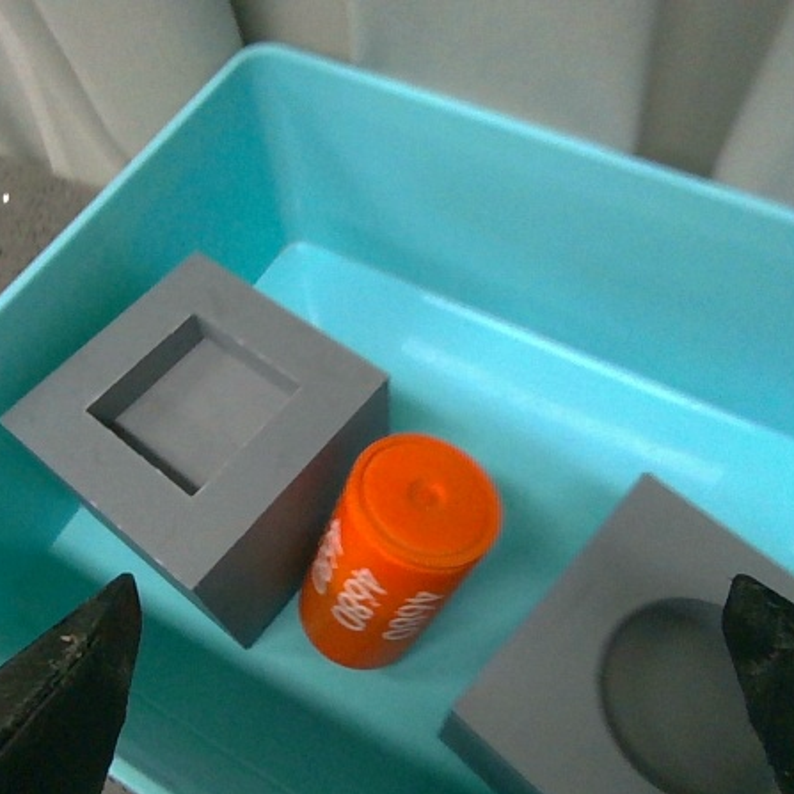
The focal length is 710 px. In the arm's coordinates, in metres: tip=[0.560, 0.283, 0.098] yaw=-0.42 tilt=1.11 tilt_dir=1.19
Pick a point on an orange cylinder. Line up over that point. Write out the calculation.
Orange cylinder: pixel (416, 519)
Going straight down, the gripper lands at: (415, 768)
Error right in the image ≈ 0.002 m
Error up in the image ≈ 0.045 m
Image right, in the arm's axes = (cos(yaw), sin(yaw)) = (cos(-0.42), sin(-0.42)) = (0.913, -0.408)
Image up, in the arm's axes = (-sin(yaw), cos(yaw)) = (0.408, 0.913)
Move = error right × image right + error up × image up = 0.002 × (0.913, -0.408) + 0.045 × (0.408, 0.913) = (0.020, 0.040) m
Goal = tip + move = (0.560, 0.283) + (0.020, 0.040) = (0.580, 0.323) m
Distance to move = √(0.020² + 0.040²) = 0.045 m
Lined up to begin with (within 0.02 m)? 0.045 ≥ 0.02, so no
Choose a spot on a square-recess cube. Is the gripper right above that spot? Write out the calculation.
Square-recess cube: pixel (210, 421)
Going straight down, the gripper lands at: (415, 768)
Error right in the image ≈ -0.064 m
Error up in the image ≈ 0.095 m
Image right, in the arm's axes = (cos(yaw), sin(yaw)) = (cos(-0.42), sin(-0.42)) = (0.913, -0.408)
Image up, in the arm's axes = (-sin(yaw), cos(yaw)) = (0.408, 0.913)
Move = error right × image right + error up × image up = -0.064 × (0.913, -0.408) + 0.095 × (0.408, 0.913) = (-0.020, 0.113) m
Goal = tip + move = (0.560, 0.283) + (-0.020, 0.113) = (0.540, 0.396) m
Distance to move = √((-0.020)² + 0.113²) = 0.115 m
Lined up (within 0.02 m)? 0.115 ≥ 0.02, so no
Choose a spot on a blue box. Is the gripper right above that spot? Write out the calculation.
Blue box: pixel (590, 315)
Going straight down, the gripper lands at: (415, 768)
Error right in the image ≈ 0.080 m
Error up in the image ≈ 0.169 m
Image right, in the arm's axes = (cos(yaw), sin(yaw)) = (cos(-0.42), sin(-0.42)) = (0.913, -0.408)
Image up, in the arm's axes = (-sin(yaw), cos(yaw)) = (0.408, 0.913)
Move = error right × image right + error up × image up = 0.080 × (0.913, -0.408) + 0.169 × (0.408, 0.913) = (0.142, 0.122) m
Goal = tip + move = (0.560, 0.283) + (0.142, 0.122) = (0.702, 0.405) m
Distance to move = √(0.142² + 0.122²) = 0.187 m
Lined up (within 0.02 m)? 0.187 ≥ 0.02, so no
